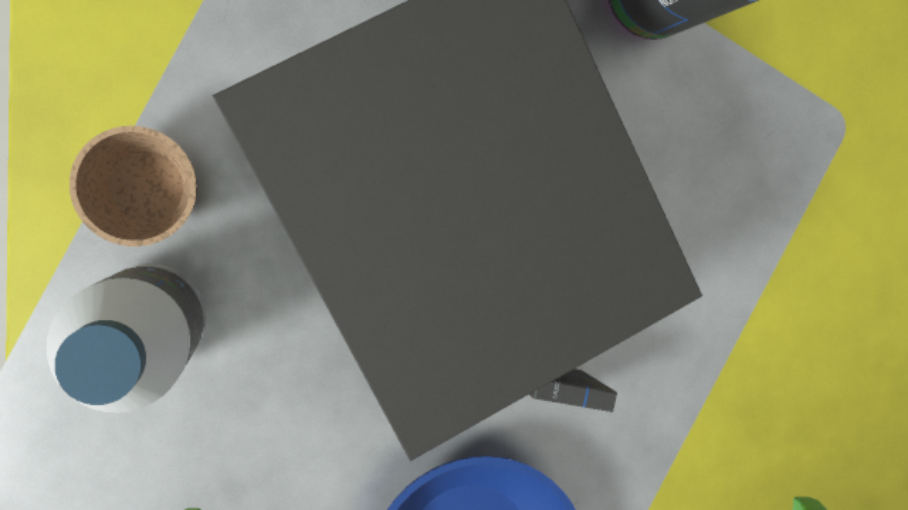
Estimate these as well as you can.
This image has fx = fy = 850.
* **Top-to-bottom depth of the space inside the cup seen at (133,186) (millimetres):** 36
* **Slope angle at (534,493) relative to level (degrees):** 49
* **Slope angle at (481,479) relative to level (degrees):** 40
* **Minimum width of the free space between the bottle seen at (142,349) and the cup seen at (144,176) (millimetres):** 11
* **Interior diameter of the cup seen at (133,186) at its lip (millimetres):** 49
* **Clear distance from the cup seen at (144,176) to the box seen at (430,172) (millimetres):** 24
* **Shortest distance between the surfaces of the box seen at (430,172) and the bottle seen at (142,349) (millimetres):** 55
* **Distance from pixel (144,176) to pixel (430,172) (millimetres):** 151
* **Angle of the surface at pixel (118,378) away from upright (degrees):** 90
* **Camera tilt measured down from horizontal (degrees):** 78
